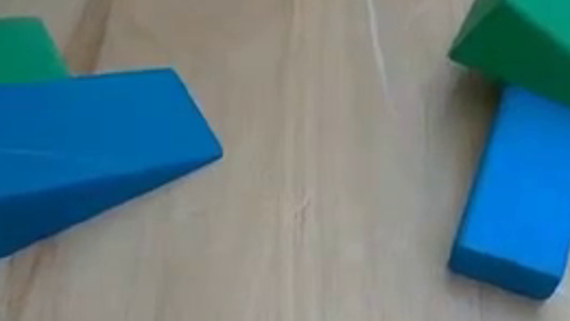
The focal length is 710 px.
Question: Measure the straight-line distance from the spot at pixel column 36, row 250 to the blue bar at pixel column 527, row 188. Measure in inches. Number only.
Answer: 4.3

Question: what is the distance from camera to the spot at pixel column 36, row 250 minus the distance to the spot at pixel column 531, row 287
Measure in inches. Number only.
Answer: 0.9

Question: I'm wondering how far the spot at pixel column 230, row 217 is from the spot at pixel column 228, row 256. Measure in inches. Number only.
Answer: 0.4

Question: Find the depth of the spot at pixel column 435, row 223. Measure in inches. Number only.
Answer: 6.4

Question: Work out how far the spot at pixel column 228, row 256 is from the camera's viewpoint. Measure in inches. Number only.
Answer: 6.4

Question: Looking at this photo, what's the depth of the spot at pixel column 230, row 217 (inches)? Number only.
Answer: 6.6

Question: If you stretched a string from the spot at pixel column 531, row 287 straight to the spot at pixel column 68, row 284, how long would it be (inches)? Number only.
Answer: 3.9

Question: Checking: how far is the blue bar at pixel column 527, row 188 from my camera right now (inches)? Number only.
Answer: 5.9

